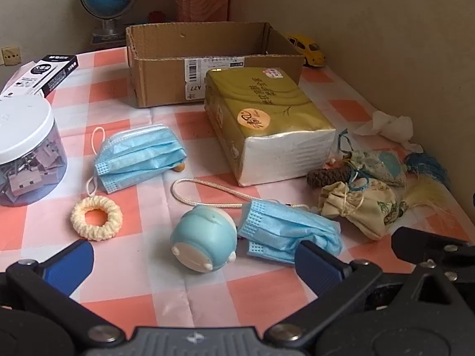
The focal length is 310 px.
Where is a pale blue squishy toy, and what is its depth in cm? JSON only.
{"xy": [203, 237], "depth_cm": 20.1}
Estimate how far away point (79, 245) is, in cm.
12.7
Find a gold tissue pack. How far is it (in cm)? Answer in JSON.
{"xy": [267, 121], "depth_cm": 26.7}
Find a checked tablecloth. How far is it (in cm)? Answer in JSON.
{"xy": [124, 293], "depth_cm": 21.1}
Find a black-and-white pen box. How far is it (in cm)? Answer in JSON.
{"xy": [43, 76], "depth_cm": 42.3}
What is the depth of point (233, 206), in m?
0.273
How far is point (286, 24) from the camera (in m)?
0.627
